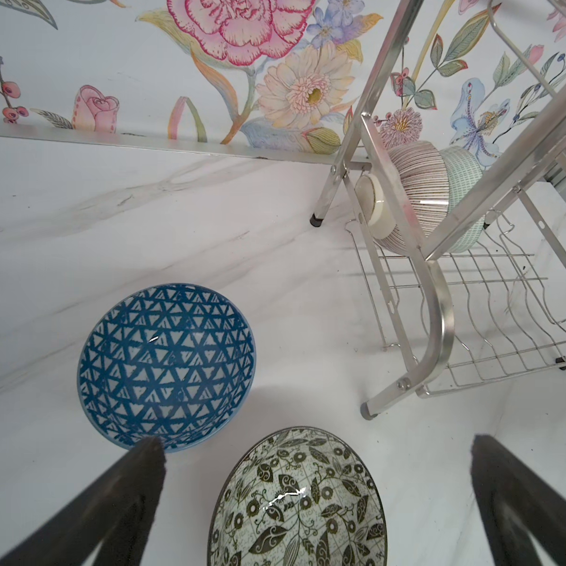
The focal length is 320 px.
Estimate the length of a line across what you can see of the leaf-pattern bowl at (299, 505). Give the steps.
True size ≈ 11.1 cm
Edge pixels: (219, 496), (378, 496)
Size in pixels = 378 − 219 = 159 px
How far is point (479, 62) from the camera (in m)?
0.498
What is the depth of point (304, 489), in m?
0.253
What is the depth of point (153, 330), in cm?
27.0
